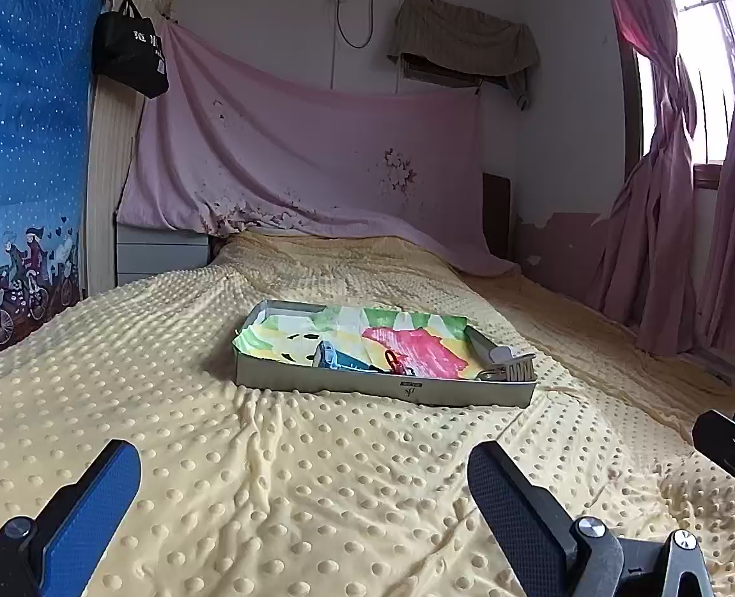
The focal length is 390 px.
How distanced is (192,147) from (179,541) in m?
1.71

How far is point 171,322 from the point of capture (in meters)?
0.49

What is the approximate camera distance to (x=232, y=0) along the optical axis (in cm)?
161.7

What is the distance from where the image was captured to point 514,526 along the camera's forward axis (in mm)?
79

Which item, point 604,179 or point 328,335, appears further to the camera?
point 604,179

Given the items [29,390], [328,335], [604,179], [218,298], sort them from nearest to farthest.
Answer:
[29,390]
[328,335]
[218,298]
[604,179]

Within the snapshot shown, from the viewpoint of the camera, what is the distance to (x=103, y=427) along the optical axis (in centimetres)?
24.0

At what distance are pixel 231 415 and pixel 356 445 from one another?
0.366ft

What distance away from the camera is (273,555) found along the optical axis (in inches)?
7.41

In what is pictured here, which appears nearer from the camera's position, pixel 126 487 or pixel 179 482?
pixel 126 487

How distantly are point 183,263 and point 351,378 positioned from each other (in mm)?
1302

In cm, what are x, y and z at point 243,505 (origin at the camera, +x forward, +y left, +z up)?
(22.6, 7.9, -13.7)

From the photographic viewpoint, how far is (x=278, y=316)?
1.975ft

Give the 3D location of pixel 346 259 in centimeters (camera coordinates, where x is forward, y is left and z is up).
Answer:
(139.5, 7.2, 13.9)

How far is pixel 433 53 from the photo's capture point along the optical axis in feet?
5.66

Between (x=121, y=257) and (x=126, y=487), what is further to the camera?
(x=121, y=257)

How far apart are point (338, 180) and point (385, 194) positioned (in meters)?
0.24

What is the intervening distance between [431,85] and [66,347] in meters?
2.07

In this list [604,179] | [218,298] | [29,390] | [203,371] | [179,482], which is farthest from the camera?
[604,179]

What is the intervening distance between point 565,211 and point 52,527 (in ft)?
6.17

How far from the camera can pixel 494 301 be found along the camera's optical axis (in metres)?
1.32

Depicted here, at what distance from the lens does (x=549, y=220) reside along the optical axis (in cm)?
172.9

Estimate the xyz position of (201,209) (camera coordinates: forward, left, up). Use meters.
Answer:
(1.418, 0.635, 0.358)
